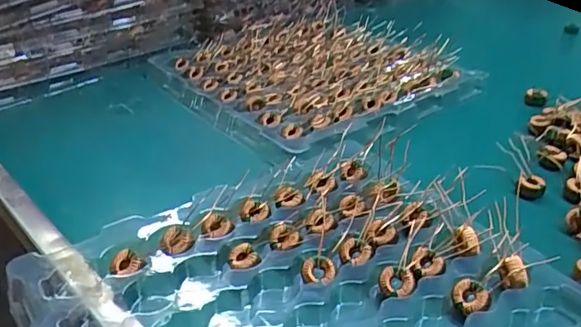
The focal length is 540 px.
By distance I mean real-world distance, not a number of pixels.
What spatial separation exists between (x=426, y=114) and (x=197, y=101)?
24.7cm

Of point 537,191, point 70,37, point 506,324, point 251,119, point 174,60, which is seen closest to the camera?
point 506,324

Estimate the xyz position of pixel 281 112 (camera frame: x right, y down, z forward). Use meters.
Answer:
(-0.009, -0.051, 0.539)

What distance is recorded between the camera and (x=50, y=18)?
58.2 cm

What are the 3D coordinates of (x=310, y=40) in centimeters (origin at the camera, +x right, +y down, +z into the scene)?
(2.6, -16.4, 71.6)

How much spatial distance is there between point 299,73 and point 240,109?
0.313ft

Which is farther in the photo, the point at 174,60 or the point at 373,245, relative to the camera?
the point at 174,60

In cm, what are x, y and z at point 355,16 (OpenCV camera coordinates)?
(10.0, -22.5, 82.1)

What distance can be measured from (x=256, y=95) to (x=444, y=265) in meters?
0.302

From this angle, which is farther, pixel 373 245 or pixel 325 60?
pixel 325 60

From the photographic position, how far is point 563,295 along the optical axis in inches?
13.06

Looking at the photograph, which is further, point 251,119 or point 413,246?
point 251,119

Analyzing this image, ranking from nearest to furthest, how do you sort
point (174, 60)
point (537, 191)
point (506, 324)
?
point (506, 324), point (537, 191), point (174, 60)

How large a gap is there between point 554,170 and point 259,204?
0.868 feet

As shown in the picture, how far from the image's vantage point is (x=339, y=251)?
362mm

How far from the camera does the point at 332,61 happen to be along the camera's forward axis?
659 millimetres

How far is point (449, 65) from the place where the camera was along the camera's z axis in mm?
627

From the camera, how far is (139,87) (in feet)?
2.103

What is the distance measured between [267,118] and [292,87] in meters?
0.073

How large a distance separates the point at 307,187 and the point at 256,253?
0.084 meters

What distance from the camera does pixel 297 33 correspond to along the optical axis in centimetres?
73.5

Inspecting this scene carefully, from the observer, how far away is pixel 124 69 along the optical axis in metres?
0.670

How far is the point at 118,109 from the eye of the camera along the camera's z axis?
23.00 inches
